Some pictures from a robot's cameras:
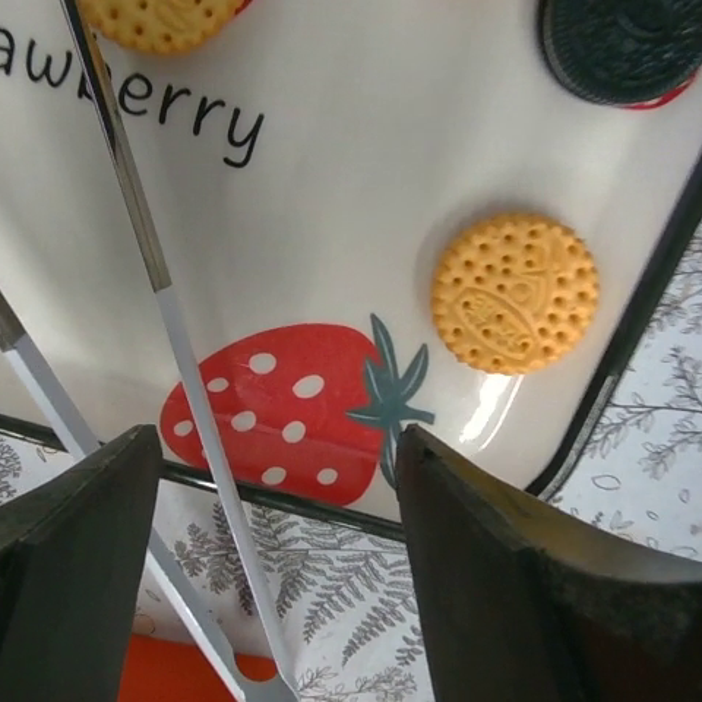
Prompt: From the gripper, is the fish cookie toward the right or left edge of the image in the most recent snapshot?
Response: right

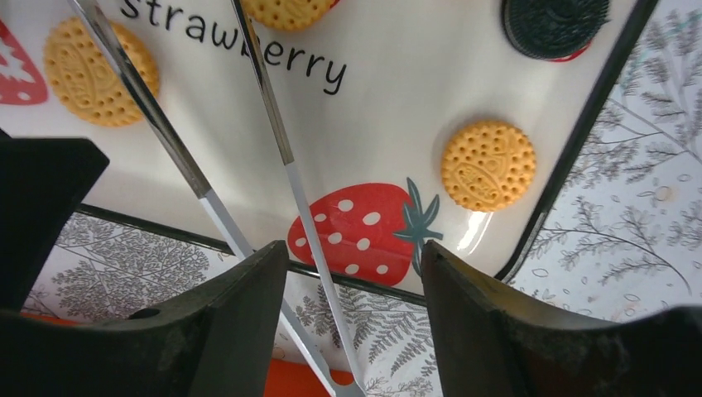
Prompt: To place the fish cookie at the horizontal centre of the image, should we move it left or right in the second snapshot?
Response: left

